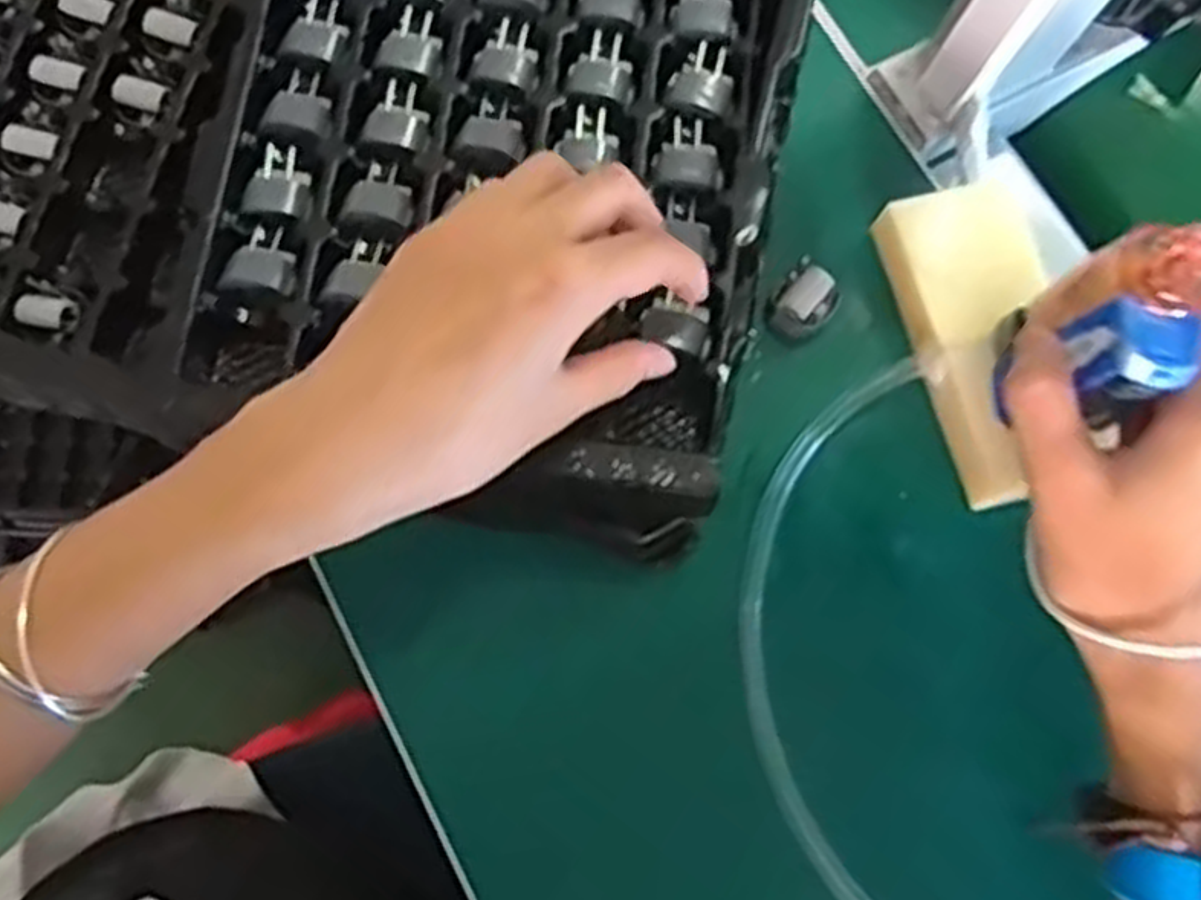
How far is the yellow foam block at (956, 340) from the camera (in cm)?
43.2
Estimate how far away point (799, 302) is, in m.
0.433
